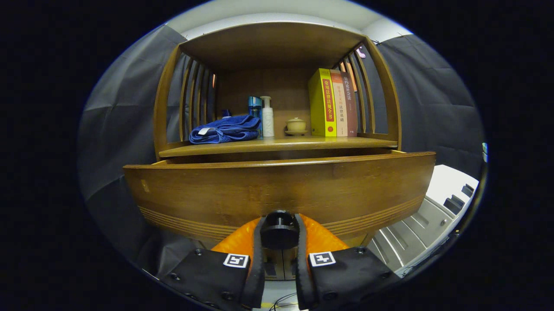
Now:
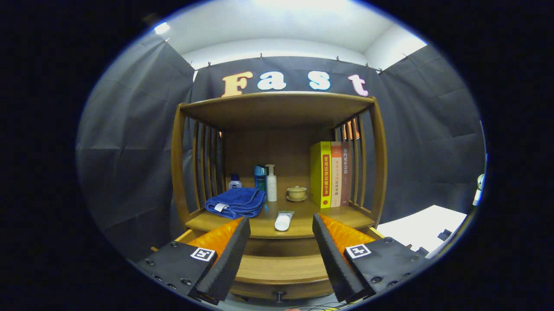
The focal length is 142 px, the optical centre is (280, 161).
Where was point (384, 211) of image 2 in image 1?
hidden
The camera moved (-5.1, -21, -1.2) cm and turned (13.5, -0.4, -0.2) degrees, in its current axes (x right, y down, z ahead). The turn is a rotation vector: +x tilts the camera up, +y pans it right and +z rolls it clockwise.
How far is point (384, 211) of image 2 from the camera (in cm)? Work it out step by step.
In image 1: hidden, so can't triangulate
Depth by eye: about 97.1 cm
